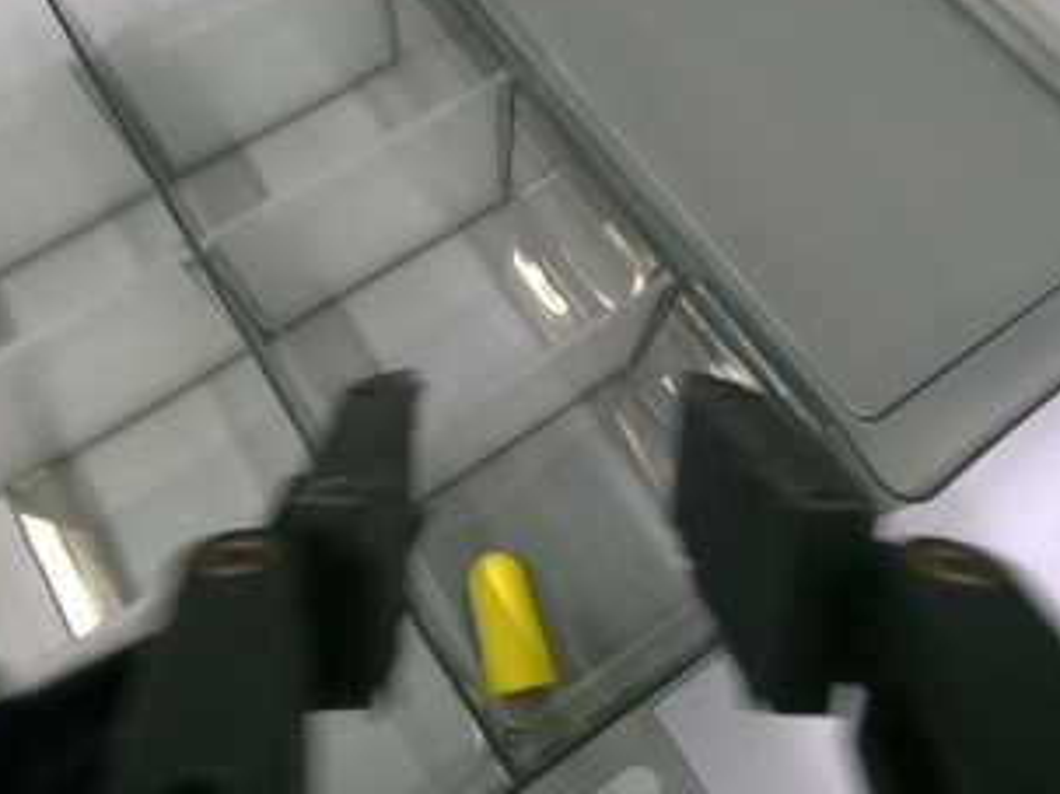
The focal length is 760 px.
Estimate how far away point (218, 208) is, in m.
0.177
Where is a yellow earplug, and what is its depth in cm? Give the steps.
Pixel: (512, 634)
Opposite edges: (485, 558), (524, 689)
Size in the image = sqrt((524 - 485)^2 + (689 - 558)^2) = 137 px
Real size: about 2.3 cm
Depth = focal length * real size / size in the image = 760 * 2.3 / 137 = 12.8 cm
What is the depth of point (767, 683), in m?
0.075
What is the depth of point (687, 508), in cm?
9.6
